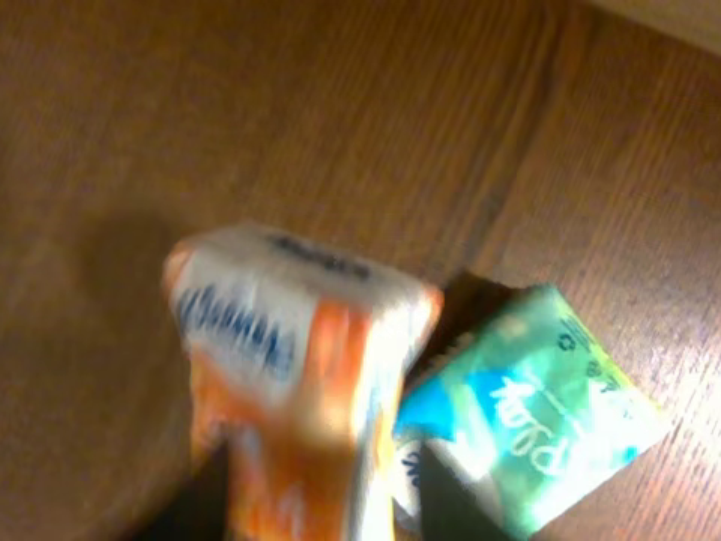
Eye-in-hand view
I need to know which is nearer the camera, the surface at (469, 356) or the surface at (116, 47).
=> the surface at (469, 356)
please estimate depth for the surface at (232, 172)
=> approximately 17.5 centimeters
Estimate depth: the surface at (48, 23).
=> approximately 17.6 centimeters
